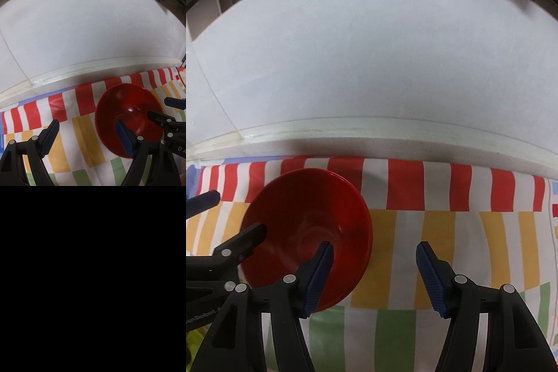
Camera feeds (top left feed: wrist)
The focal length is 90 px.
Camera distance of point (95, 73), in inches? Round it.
Approx. 8 in
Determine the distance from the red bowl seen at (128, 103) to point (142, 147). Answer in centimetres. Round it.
Approx. 11 cm
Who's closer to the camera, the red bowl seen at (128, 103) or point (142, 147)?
Point (142, 147)
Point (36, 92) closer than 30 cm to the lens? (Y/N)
Y
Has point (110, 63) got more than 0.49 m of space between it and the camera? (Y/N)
N
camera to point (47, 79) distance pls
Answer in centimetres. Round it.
Approx. 18 cm
